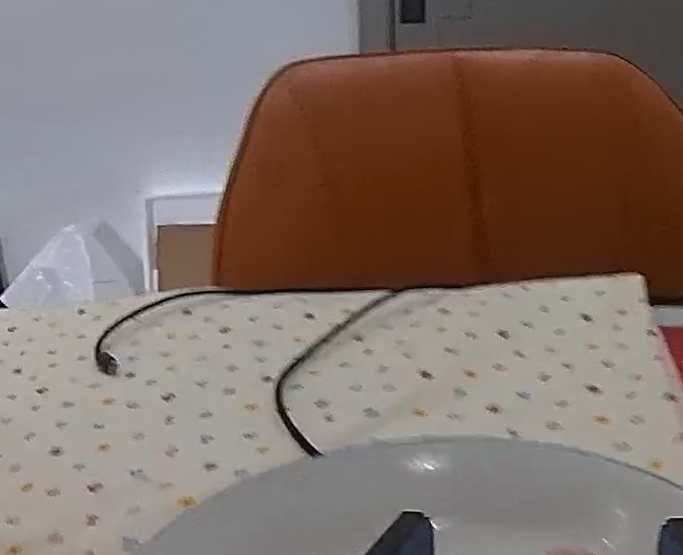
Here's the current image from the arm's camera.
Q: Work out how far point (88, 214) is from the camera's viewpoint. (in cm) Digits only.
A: 184.2
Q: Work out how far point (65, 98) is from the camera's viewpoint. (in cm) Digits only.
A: 175.8
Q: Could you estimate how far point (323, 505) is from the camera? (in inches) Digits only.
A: 10.4
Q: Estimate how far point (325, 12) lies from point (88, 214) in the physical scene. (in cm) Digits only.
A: 73.4
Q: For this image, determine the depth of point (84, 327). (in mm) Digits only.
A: 521
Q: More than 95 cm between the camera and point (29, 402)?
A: Nope
